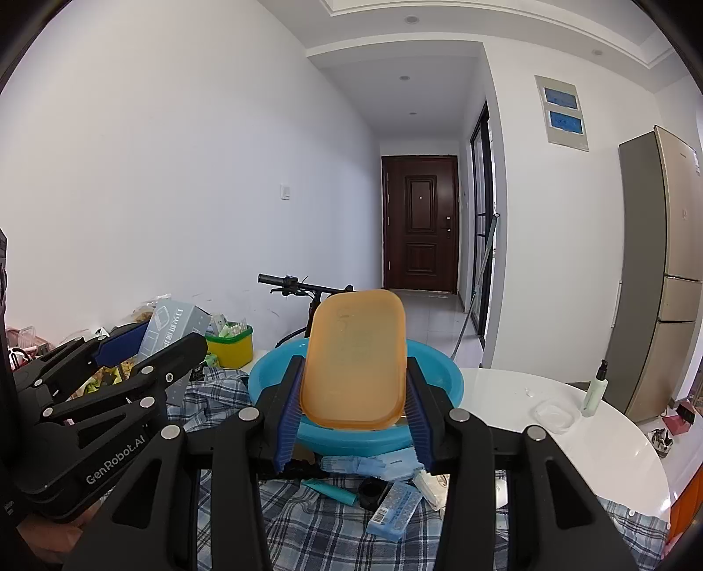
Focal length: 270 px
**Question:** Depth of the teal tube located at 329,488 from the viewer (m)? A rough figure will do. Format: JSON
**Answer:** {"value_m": 0.28}

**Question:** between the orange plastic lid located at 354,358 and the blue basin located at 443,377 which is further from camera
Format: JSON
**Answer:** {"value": "blue basin"}

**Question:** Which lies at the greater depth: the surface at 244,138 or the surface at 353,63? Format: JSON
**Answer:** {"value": "surface at 353,63"}

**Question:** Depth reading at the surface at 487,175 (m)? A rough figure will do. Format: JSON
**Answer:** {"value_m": 2.13}

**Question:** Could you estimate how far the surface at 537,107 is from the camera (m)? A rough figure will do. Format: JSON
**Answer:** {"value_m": 1.05}

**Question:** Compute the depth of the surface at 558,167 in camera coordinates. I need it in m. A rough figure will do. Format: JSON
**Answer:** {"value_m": 1.13}

